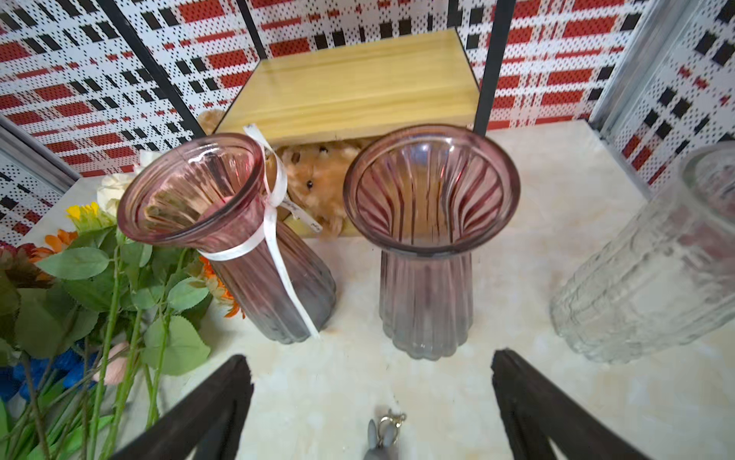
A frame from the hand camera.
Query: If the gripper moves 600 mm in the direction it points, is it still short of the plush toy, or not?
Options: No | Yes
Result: No
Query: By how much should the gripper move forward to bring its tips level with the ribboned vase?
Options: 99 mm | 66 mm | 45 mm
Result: 99 mm
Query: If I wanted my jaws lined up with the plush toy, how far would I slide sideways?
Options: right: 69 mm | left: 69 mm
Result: left: 69 mm
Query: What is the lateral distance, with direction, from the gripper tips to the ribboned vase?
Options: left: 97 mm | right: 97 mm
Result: left: 97 mm
